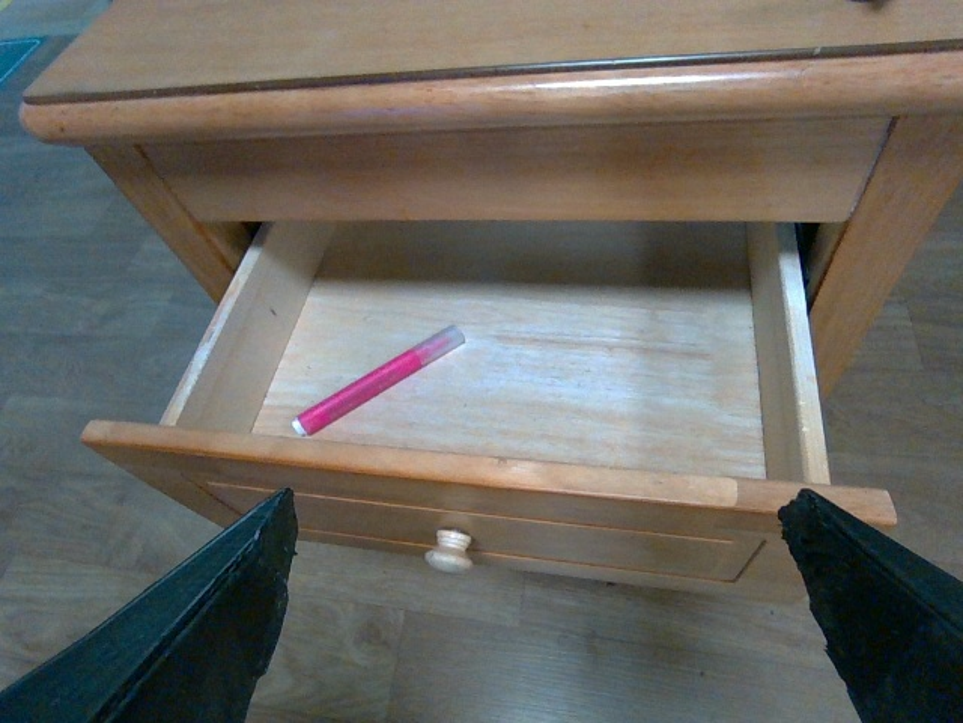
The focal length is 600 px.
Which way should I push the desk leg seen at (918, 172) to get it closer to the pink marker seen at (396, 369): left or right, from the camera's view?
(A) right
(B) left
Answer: B
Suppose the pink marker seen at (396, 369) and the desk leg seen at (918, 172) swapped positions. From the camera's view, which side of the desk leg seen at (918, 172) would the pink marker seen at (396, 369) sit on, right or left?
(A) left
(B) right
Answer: B
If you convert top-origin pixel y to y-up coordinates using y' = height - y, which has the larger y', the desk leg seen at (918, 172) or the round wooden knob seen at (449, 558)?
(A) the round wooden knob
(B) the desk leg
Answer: B
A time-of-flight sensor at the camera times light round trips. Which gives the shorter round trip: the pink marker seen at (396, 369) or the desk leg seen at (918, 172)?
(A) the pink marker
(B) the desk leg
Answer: B
